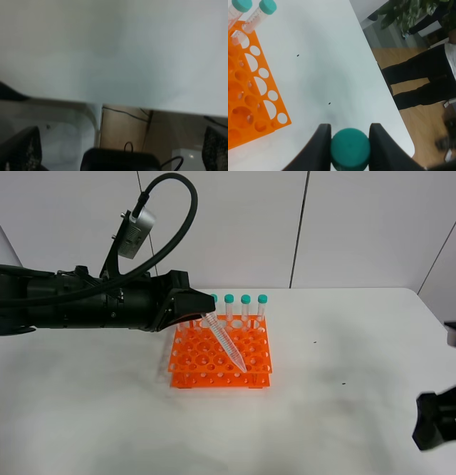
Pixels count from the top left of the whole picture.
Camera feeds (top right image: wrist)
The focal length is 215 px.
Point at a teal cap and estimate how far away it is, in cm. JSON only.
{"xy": [350, 147], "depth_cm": 10.7}
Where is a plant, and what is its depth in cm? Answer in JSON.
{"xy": [406, 14], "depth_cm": 166.0}
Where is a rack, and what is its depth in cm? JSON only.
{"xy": [249, 107], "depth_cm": 28.6}
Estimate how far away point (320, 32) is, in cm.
56.0
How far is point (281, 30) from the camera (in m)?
0.458
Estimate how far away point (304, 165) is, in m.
0.080
